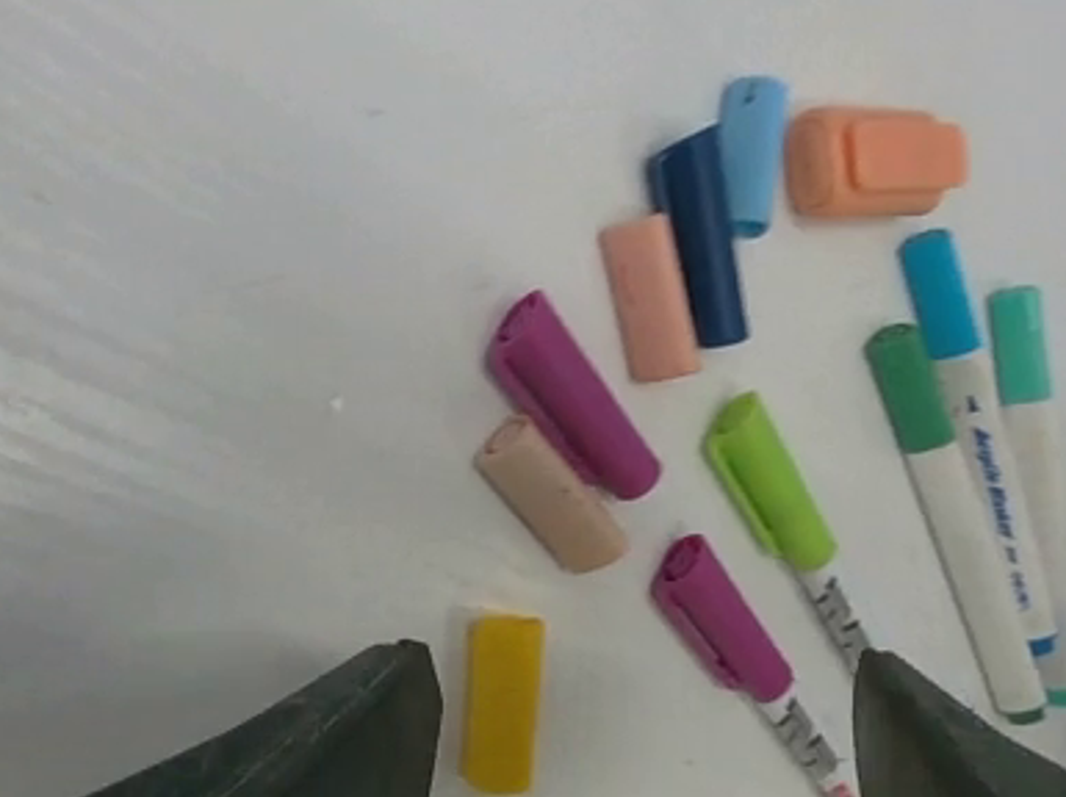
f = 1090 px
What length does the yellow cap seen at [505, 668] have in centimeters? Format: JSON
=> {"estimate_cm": 3.1}
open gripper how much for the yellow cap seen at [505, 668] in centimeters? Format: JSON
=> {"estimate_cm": 1.2}
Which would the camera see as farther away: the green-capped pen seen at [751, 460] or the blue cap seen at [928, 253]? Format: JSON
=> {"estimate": "blue cap"}
